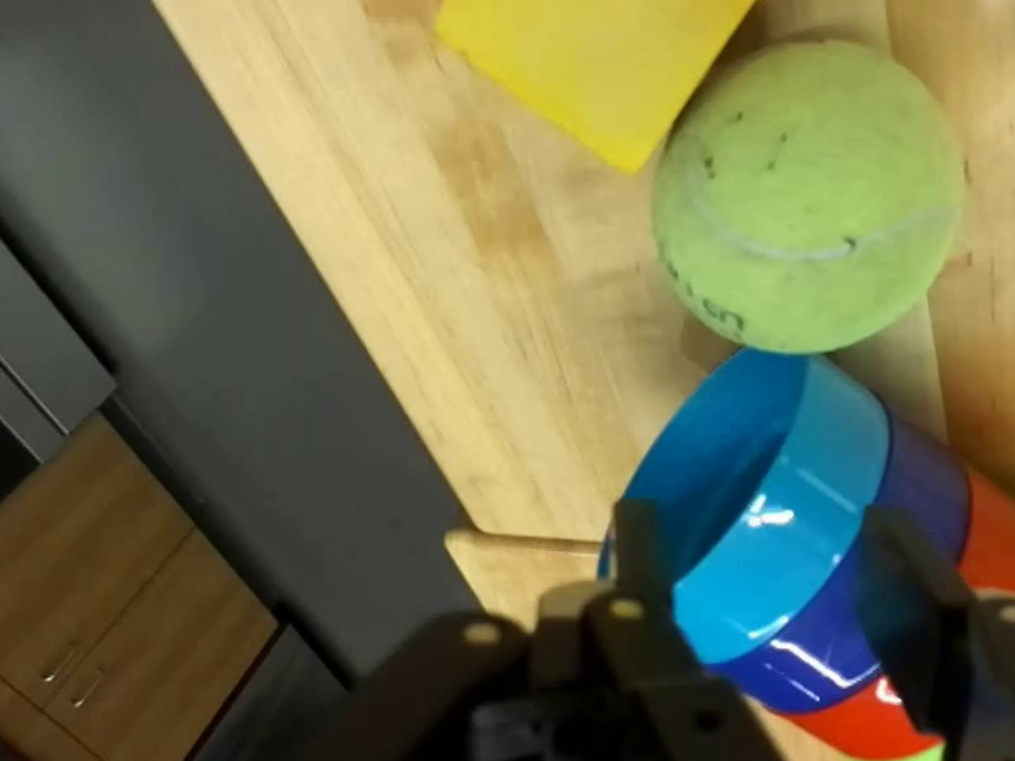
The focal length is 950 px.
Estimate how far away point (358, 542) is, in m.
2.385
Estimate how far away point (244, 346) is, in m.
1.982
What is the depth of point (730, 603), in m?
0.216
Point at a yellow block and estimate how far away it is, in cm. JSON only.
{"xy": [603, 62], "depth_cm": 18.1}
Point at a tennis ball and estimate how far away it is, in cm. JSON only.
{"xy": [810, 170], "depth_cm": 17.4}
